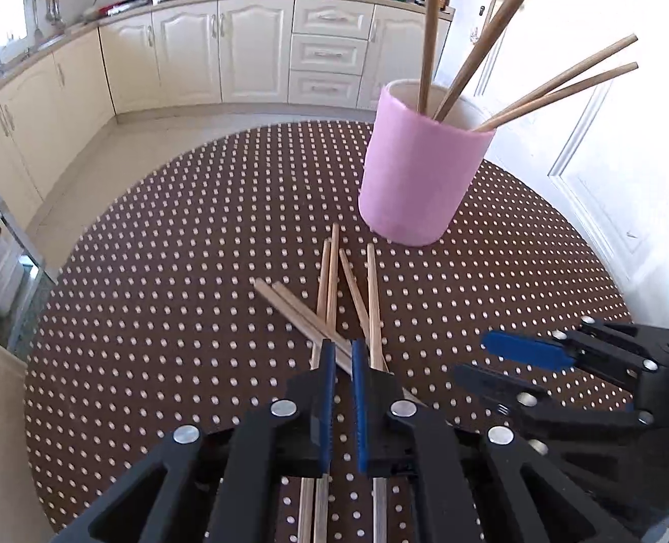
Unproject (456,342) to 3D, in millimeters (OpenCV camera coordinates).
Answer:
(85, 50, 203)

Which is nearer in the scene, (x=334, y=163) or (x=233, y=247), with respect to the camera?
(x=233, y=247)

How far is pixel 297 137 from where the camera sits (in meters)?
0.326

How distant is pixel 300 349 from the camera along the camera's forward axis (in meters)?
0.192

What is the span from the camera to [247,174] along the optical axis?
0.281 meters

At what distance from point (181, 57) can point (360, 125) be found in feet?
5.467

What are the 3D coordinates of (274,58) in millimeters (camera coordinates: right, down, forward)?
(-328, -1142, 1384)

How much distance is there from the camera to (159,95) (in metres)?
1.497

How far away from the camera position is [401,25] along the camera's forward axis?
3.949 ft

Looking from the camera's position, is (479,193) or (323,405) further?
(479,193)

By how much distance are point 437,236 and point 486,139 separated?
97mm

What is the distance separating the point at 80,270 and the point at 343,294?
22.3 cm

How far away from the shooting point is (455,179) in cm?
18.8

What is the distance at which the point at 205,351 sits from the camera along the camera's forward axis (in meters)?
0.183

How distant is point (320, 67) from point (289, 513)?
179.7 cm

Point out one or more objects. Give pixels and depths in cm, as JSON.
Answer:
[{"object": "loose chopsticks", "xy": [333, 296], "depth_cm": 20.9}, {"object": "pink cup", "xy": [412, 180], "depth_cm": 19.1}]

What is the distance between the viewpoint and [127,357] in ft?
0.561

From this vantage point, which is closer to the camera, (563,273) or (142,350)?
(142,350)
